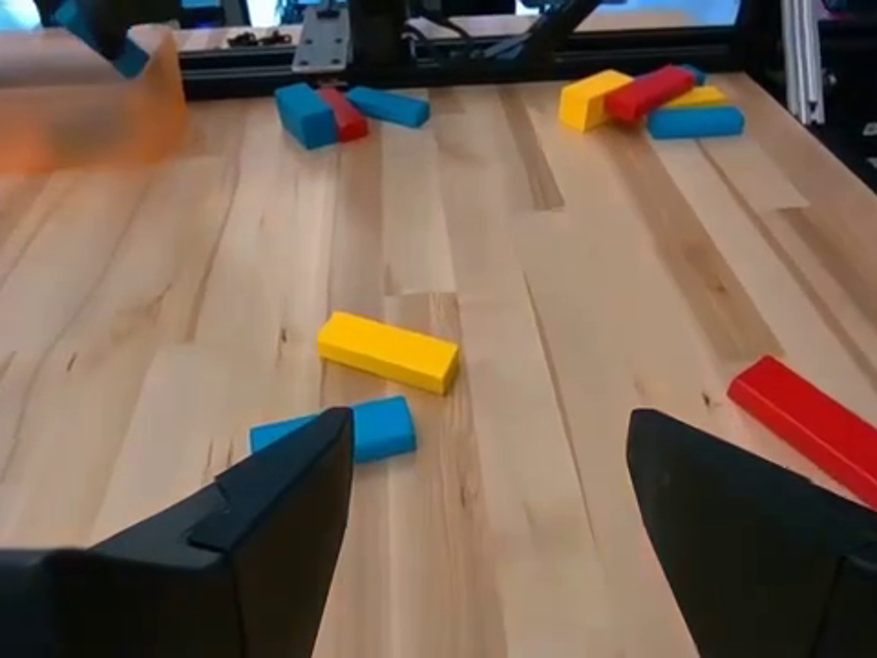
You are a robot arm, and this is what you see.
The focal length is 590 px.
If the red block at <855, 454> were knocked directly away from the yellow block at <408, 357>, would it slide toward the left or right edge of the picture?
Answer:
Right
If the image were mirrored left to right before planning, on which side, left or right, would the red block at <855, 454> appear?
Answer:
Left
